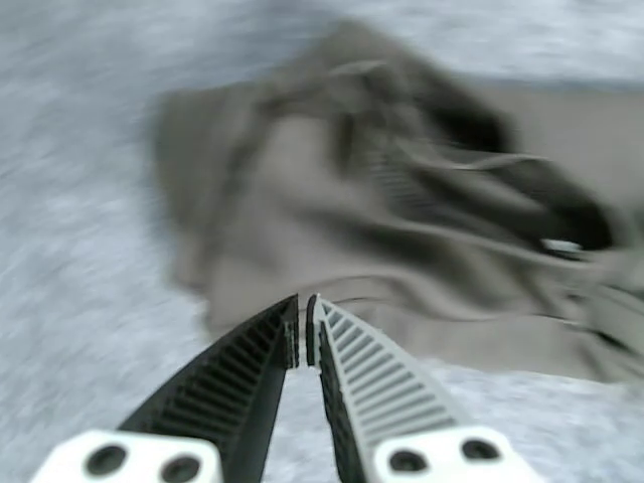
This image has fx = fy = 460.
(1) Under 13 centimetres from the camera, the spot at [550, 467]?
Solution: No
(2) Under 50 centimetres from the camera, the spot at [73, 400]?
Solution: Yes
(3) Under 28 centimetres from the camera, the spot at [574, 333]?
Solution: Yes
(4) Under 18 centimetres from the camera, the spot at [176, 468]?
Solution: Yes
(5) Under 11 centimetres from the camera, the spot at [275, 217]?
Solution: No
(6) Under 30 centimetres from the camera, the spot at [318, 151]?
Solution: Yes
